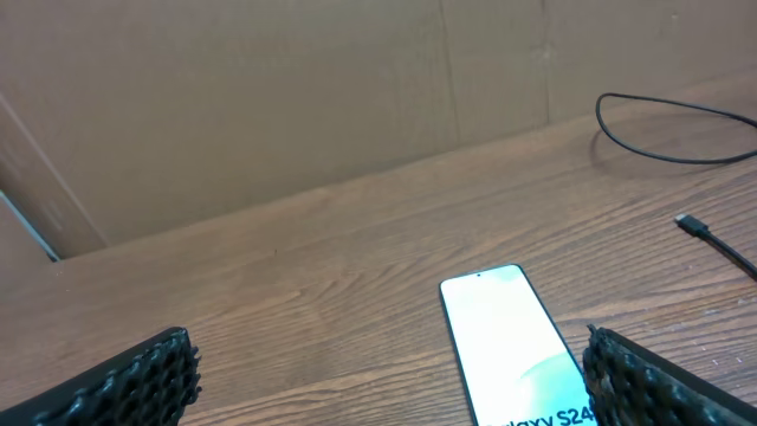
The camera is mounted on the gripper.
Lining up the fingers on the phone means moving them 0.10 metres right and 0.14 metres down.
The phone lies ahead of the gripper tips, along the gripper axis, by 0.11 metres.
